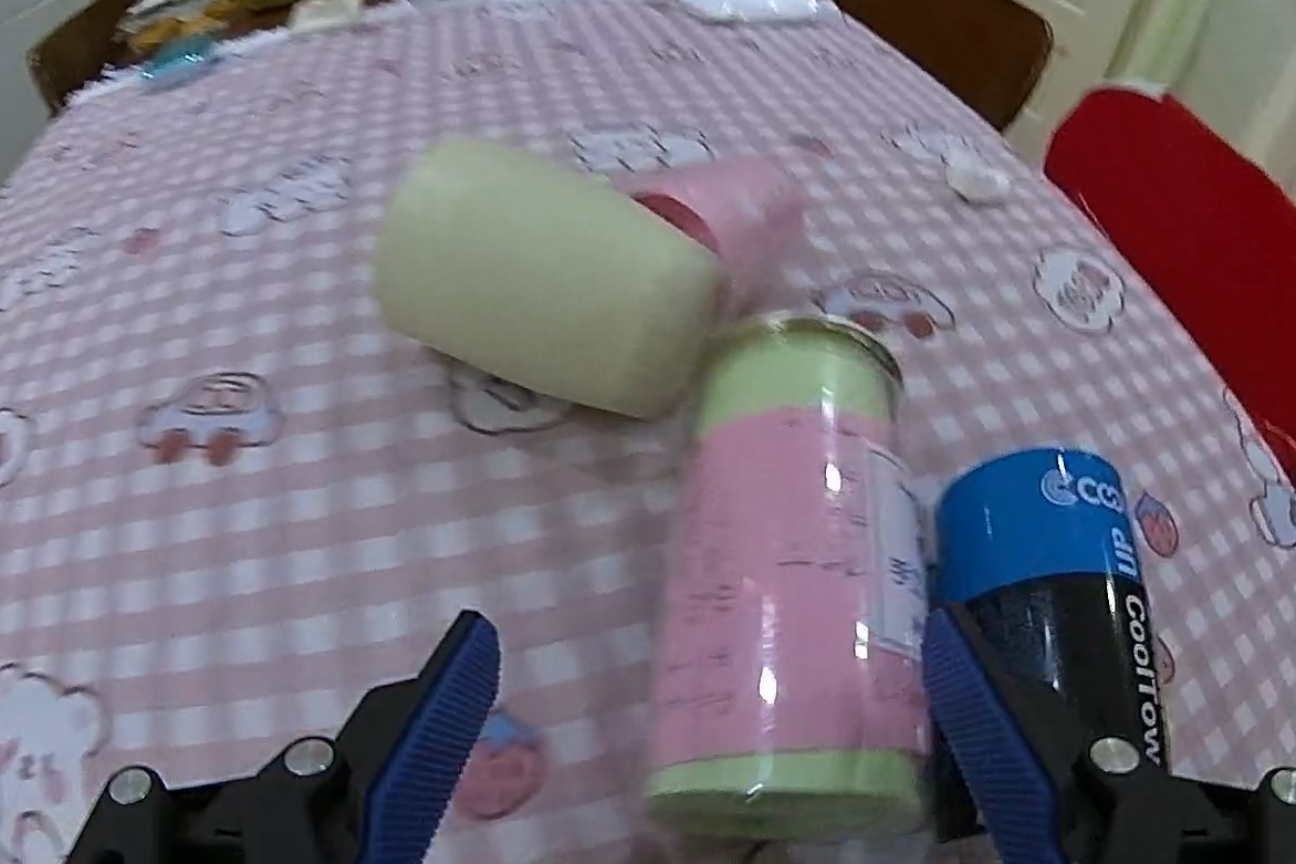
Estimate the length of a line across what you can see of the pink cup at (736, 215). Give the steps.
True span ≈ 5.4 cm
Endpoints: (693, 164), (779, 267)
Span in the image = sqrt((779 - 693)^2 + (267 - 164)^2) = 134 px
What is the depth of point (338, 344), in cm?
24.8
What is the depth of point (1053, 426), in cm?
27.9
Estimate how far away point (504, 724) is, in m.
0.174
